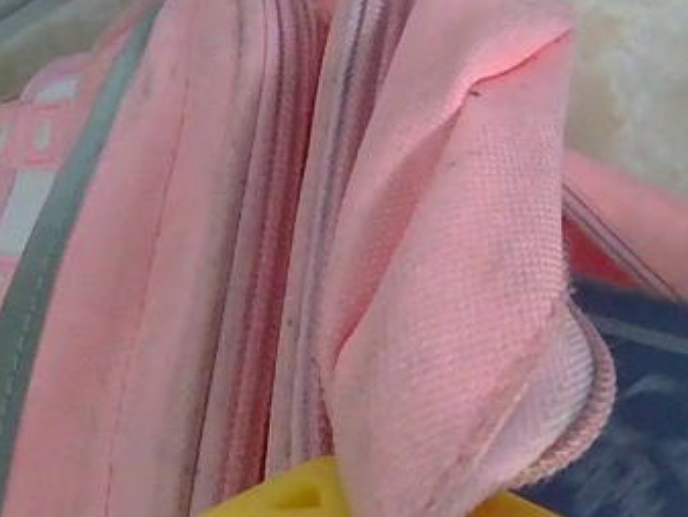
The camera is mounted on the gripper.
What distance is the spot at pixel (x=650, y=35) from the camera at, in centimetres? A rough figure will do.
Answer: 44 centimetres
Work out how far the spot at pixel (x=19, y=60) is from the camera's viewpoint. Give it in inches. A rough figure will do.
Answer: 19 inches
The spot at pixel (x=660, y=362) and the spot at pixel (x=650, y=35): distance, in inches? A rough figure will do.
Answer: 12 inches
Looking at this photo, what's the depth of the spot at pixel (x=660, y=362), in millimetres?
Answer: 199 millimetres
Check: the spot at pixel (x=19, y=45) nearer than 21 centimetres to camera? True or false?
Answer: false
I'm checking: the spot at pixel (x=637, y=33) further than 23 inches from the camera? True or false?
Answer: false
